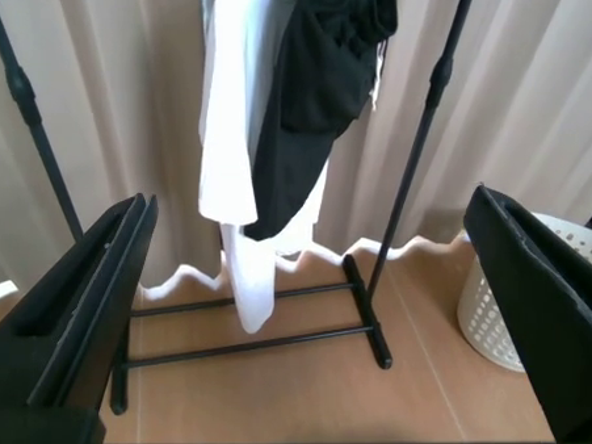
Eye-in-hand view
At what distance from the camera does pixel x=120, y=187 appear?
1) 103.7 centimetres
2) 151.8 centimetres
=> 1)
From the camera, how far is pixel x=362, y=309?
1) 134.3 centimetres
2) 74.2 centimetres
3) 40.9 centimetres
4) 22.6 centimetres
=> 1)
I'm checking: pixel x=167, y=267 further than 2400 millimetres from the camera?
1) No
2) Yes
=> 1)
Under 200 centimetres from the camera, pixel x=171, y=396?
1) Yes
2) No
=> 1)
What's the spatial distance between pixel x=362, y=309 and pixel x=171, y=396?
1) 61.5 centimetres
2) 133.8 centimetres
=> 1)
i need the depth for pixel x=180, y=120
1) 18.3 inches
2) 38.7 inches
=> 2)
